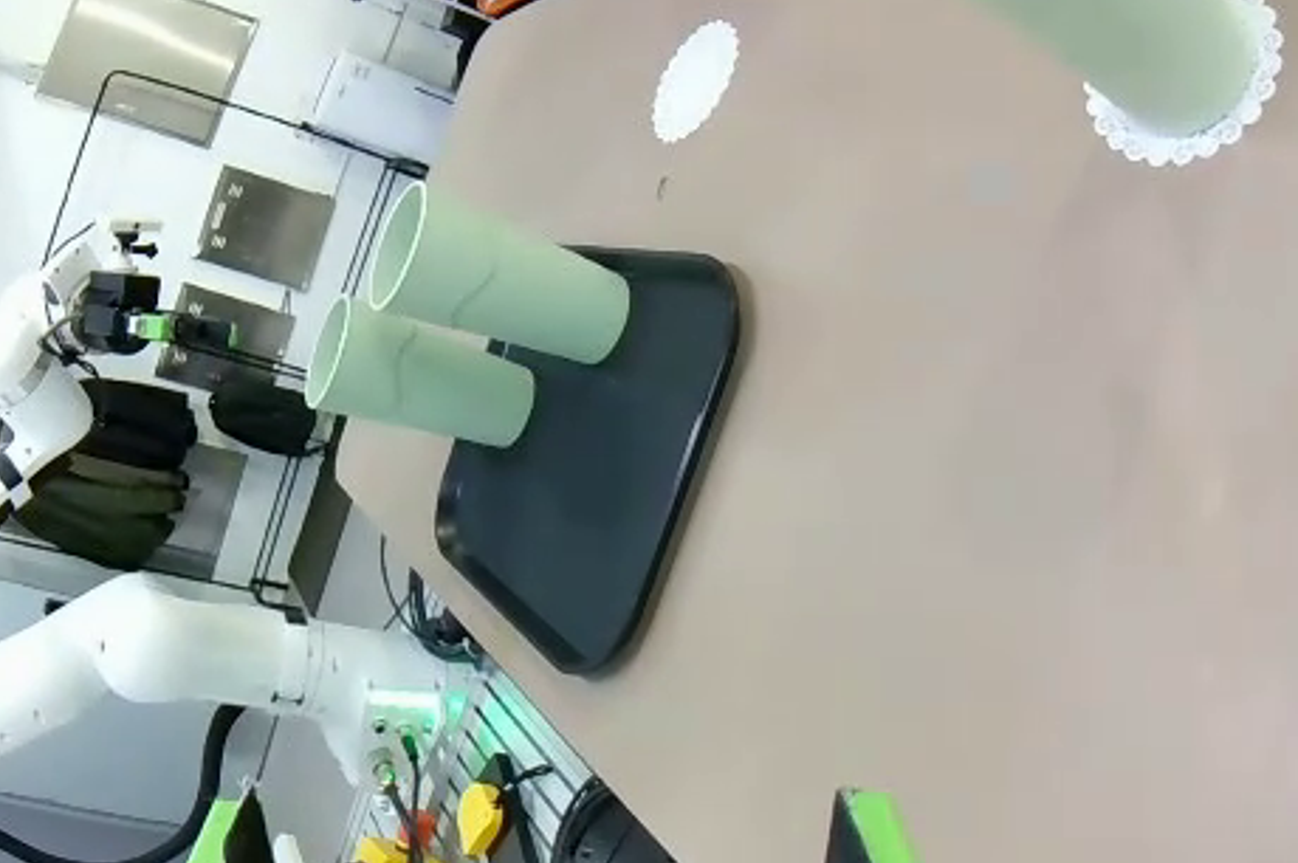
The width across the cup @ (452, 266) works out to 0.07 meters.
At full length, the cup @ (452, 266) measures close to 0.17 meters.
